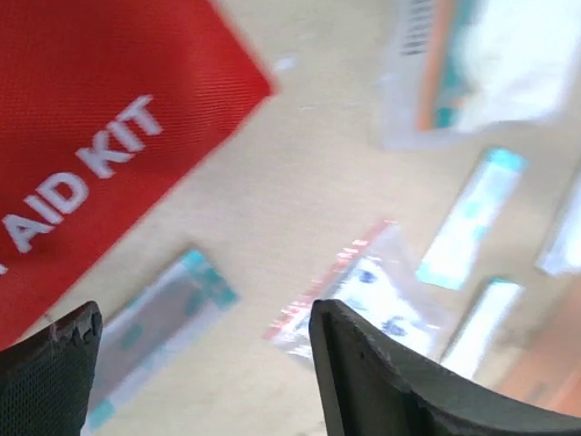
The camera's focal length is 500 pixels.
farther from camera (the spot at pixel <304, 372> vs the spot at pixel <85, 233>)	the spot at pixel <304, 372>
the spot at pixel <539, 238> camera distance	37.2 cm
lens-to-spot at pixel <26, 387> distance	9.0 cm
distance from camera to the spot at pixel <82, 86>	13.3 cm
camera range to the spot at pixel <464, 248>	31.7 cm
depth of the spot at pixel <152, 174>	16.1 cm
